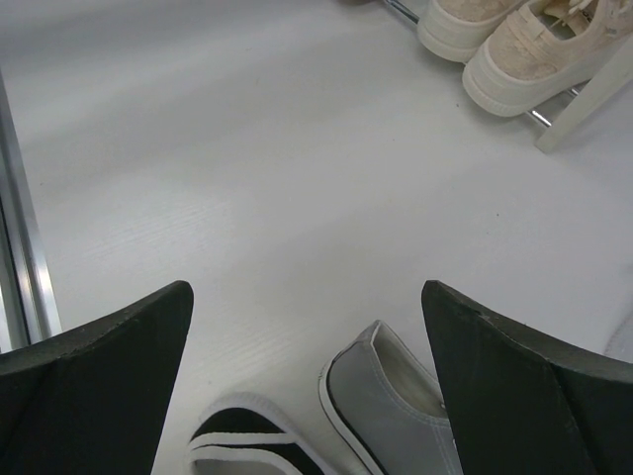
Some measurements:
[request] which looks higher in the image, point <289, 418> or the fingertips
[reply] the fingertips
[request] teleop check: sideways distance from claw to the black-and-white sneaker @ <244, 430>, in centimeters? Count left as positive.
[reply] 4.4
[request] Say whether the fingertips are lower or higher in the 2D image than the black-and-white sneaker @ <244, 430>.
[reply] higher
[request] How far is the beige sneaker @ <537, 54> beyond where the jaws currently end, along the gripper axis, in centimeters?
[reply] 26.3
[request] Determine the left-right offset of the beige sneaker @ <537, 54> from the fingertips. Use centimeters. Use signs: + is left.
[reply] -20.0
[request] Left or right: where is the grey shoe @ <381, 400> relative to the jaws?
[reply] right
